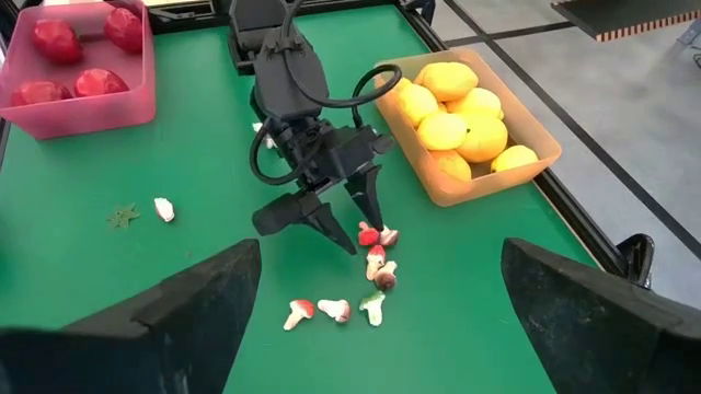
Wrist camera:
From the image, the width of the yellow oval fruit @ 441,130 is estimated at sixty-two millimetres.
Going straight from the round red toy fruit @ 123,25 to the yellow oval fruit @ 441,130 covers five hundred sixty-six millimetres.
In camera coordinates, the round red toy fruit @ 123,25 has a depth of six hundred eight millimetres.
The camera sees the yellow oval fruit @ 441,130 at a depth of four hundred sixty-three millimetres.
